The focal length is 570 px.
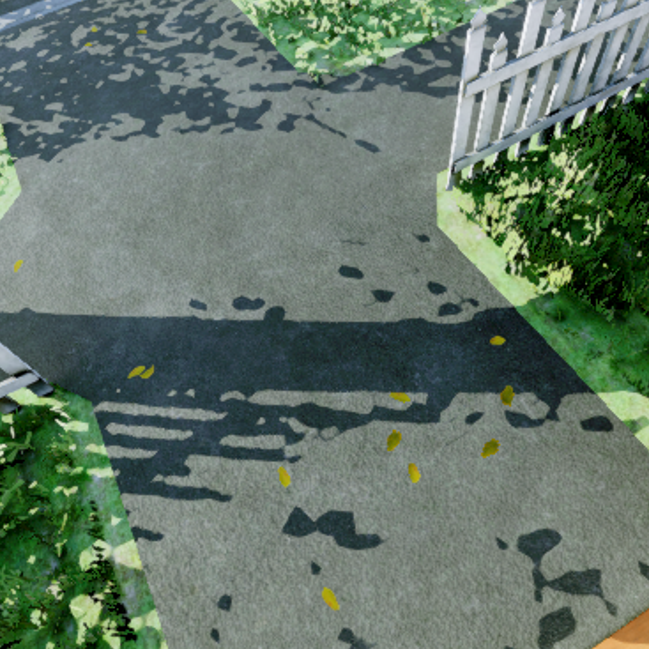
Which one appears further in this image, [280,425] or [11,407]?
[11,407]

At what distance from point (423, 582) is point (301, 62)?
3890 millimetres

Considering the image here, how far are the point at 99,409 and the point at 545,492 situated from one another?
2.32 metres

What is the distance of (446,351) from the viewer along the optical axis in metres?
3.09

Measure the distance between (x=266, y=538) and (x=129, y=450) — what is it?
0.87 metres

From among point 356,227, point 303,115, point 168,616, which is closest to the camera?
point 168,616

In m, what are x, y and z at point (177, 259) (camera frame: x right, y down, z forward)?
(-0.95, -0.43, 3.63)

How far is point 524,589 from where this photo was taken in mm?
2473

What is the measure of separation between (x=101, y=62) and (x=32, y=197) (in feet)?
5.28

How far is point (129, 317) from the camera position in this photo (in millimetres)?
3439

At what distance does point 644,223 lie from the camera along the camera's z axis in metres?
3.34

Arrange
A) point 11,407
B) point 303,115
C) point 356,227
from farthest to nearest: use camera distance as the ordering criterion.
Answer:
point 303,115 → point 356,227 → point 11,407

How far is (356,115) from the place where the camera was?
414cm

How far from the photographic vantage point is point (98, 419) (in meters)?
3.10

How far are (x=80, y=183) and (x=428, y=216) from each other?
251cm

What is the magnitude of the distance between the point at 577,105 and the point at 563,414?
6.89 feet

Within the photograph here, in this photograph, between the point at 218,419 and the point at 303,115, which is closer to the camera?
the point at 218,419

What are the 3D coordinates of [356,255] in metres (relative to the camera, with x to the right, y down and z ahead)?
(0.20, -0.44, 3.50)

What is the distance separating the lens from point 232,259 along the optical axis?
359 cm

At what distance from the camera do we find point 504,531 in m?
2.59

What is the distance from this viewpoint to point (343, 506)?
2719mm

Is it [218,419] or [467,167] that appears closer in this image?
[218,419]

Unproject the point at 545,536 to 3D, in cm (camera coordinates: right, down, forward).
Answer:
(97, 93, 257)
